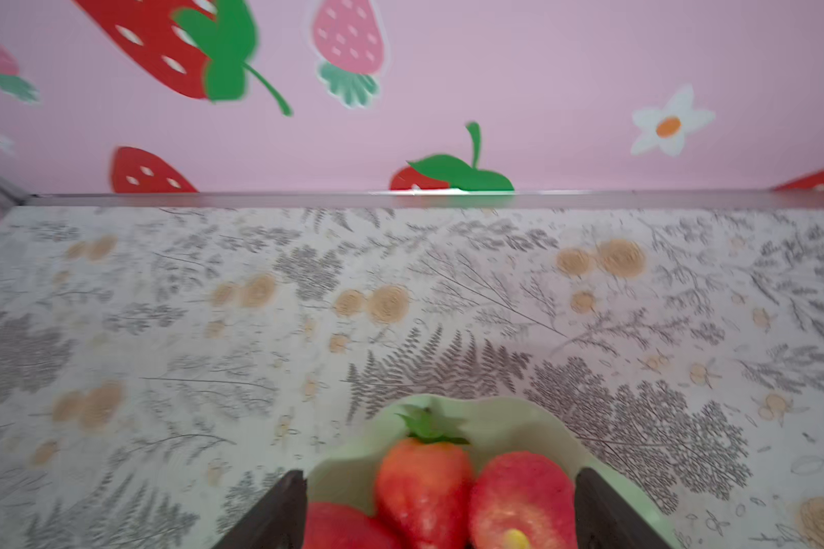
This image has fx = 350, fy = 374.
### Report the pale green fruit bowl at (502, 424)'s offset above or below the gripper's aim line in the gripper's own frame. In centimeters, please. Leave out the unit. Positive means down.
+7.1

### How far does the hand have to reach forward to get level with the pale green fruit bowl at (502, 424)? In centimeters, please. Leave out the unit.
8.9

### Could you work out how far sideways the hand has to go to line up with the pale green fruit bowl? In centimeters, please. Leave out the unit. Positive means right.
+3.9

